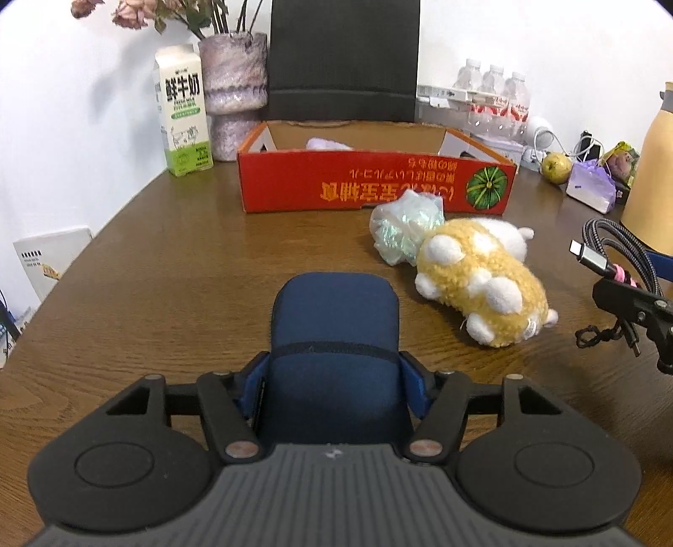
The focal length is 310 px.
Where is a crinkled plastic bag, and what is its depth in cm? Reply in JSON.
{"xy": [400, 224], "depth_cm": 23.2}
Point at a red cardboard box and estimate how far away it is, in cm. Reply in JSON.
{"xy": [393, 158], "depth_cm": 31.0}
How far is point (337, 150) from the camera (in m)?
0.301
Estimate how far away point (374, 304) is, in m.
0.158
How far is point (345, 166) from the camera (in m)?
0.312
